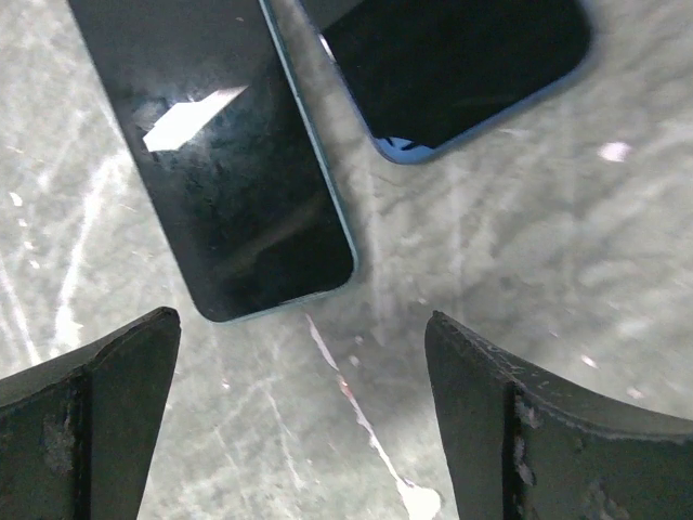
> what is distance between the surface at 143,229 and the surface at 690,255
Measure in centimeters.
19.5 cm
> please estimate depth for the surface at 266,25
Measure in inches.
6.2 in
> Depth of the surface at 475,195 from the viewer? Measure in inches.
6.2 in
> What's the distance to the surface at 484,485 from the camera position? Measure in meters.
0.097 m
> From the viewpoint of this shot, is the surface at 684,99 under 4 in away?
no
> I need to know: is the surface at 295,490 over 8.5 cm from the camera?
yes
